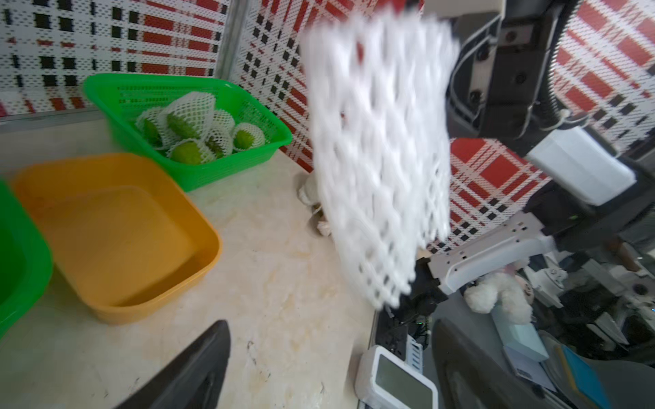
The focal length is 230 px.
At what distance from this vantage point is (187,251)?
0.386 metres

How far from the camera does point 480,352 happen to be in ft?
0.243

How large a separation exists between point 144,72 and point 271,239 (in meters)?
0.506

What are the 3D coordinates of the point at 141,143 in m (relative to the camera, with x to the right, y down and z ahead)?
(-0.304, -0.088, 0.367)

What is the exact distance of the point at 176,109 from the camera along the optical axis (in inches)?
16.84

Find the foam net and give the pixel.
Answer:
(379, 149)

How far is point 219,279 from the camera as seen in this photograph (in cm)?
39.0

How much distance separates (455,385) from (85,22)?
710mm

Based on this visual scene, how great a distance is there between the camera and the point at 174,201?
0.393 metres

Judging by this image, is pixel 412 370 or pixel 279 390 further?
pixel 412 370

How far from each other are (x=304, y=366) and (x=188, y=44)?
2.513 ft

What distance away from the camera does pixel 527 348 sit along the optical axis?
66.8cm

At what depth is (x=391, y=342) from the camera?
47.7cm

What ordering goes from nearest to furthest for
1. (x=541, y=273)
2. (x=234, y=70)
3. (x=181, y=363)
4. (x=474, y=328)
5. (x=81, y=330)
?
(x=181, y=363), (x=81, y=330), (x=474, y=328), (x=234, y=70), (x=541, y=273)

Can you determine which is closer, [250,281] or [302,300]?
[250,281]

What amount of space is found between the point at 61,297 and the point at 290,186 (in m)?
0.458

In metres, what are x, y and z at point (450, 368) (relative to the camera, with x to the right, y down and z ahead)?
(0.043, 0.056, 0.082)

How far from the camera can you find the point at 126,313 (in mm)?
259
